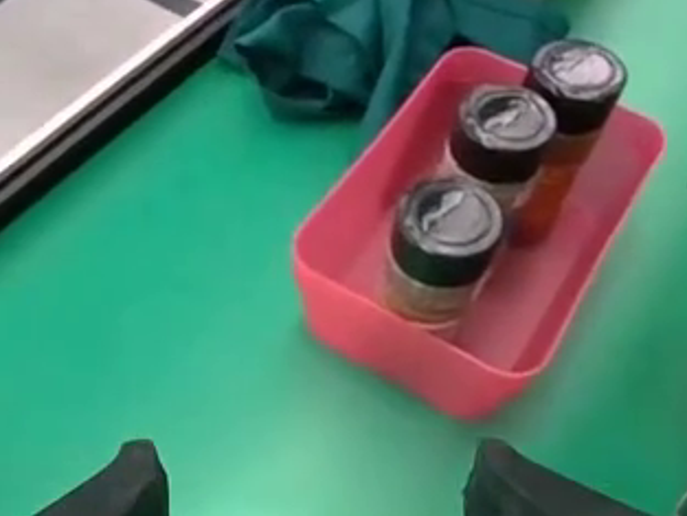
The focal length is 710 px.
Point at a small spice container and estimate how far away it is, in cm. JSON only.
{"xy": [448, 229], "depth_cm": 28.7}
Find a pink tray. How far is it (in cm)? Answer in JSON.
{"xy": [468, 372], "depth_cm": 31.3}
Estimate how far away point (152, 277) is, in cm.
41.1
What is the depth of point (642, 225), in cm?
42.3
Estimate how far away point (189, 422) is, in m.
0.366
